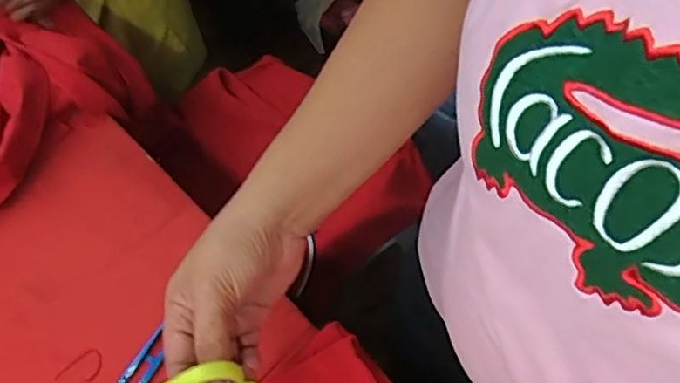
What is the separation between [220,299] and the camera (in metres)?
0.378

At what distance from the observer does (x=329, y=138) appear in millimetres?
415

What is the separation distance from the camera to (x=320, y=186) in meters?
0.420

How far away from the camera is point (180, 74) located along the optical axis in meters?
1.066

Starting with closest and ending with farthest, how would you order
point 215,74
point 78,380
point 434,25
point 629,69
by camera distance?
1. point 629,69
2. point 434,25
3. point 78,380
4. point 215,74

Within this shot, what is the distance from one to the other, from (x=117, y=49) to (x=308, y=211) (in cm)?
43.5

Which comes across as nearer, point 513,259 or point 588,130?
point 588,130

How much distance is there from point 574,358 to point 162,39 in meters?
0.873

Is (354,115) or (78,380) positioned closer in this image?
(354,115)

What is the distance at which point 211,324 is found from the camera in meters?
0.373

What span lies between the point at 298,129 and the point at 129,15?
0.626 metres

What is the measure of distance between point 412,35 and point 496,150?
174 millimetres

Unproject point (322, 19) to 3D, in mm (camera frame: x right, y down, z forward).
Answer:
(-55, -497, 1771)

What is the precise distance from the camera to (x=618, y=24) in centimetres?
20.8

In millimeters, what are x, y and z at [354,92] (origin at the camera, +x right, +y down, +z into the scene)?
(9, -66, 413)

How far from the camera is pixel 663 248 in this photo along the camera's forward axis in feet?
0.717

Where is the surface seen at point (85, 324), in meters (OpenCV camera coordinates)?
(-0.234, 0.122, 0.552)

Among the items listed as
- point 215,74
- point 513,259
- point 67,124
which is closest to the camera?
point 513,259

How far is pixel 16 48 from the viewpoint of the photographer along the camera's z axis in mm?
669

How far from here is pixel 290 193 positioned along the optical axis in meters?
0.413

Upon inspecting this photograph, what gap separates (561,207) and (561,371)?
0.323ft

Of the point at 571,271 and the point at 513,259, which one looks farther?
the point at 513,259

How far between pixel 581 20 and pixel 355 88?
0.209 m
